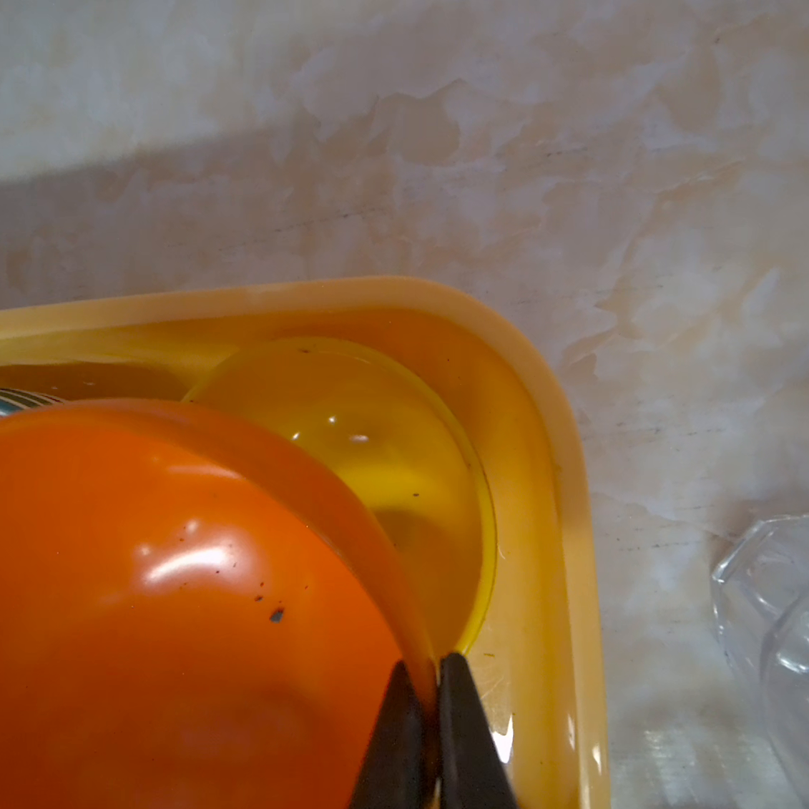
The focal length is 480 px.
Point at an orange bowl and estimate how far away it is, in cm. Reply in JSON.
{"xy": [141, 651], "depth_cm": 12.5}
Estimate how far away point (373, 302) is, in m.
0.123
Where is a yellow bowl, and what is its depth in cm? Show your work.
Location: (313, 368)
Edges: (259, 344), (492, 581)
Apparent size = √((492 − 259)² + (581 − 344)²) = 332 px
Real size ≈ 9.5 cm
Distance = focal length × real size ÷ apparent size = 480 × 9.5 ÷ 332 = 13.7 cm
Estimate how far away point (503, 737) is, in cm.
19.6
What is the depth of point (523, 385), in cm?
11.9
